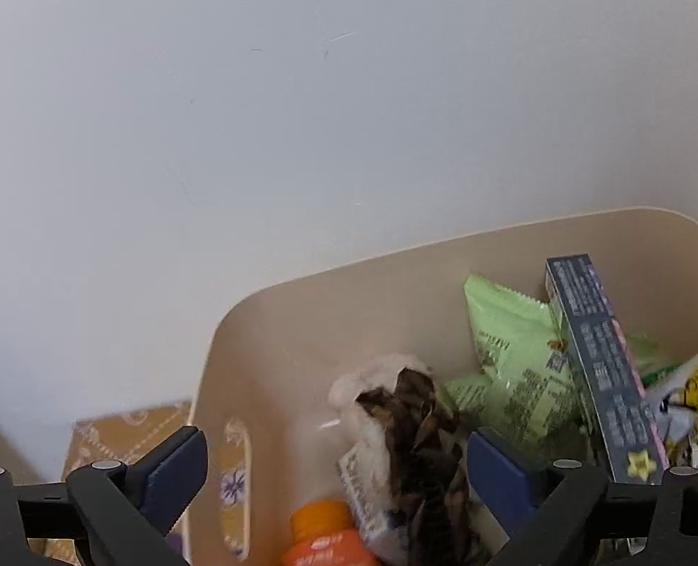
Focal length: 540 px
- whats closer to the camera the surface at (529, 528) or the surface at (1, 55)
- the surface at (529, 528)
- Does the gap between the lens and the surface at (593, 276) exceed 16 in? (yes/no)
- no
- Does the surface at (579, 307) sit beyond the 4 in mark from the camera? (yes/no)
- yes
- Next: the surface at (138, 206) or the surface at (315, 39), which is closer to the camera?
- the surface at (315, 39)
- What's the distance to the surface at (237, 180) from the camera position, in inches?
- around 12.6 in
